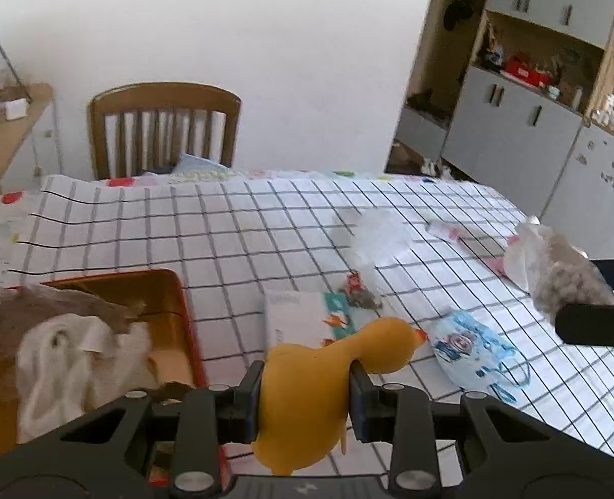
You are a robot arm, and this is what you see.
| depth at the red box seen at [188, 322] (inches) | 10 |
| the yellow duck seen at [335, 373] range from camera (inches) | 5 |
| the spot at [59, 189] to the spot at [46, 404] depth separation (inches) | 10 |
